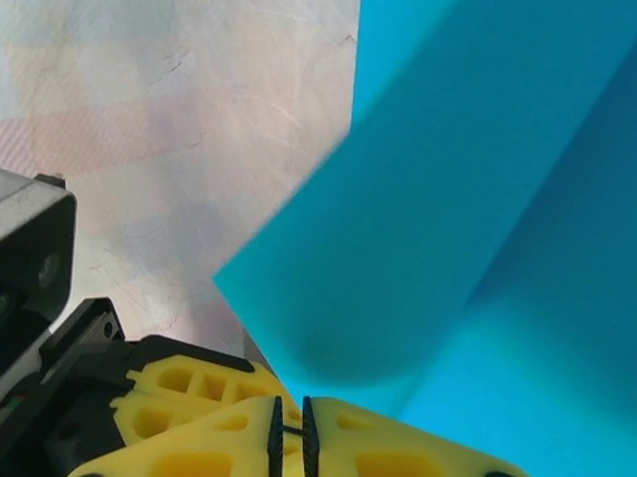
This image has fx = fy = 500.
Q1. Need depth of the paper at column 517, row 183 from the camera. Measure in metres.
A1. approx. 0.085 m

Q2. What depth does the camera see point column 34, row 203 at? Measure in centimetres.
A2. approx. 11.9 cm

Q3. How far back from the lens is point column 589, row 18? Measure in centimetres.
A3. approx. 7.5 cm

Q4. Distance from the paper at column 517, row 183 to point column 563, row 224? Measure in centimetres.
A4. approx. 1.0 cm

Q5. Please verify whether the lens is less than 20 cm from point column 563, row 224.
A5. yes

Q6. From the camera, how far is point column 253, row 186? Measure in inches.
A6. approx. 6.0 in

